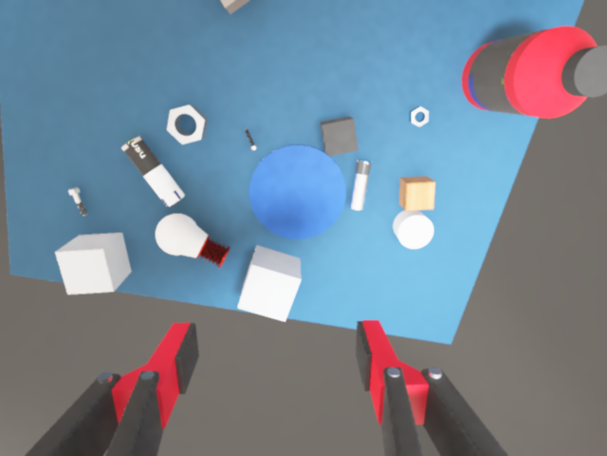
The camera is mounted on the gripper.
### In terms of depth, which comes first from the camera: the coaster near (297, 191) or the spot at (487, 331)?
The coaster near (297, 191).

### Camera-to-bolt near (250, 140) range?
383 mm.

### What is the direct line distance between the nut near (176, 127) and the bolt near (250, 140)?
70 mm.

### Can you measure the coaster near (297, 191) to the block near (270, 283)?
97 mm.

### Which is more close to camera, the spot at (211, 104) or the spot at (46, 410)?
The spot at (211, 104).

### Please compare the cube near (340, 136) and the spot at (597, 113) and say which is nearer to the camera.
The cube near (340, 136).

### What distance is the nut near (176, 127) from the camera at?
371 mm.

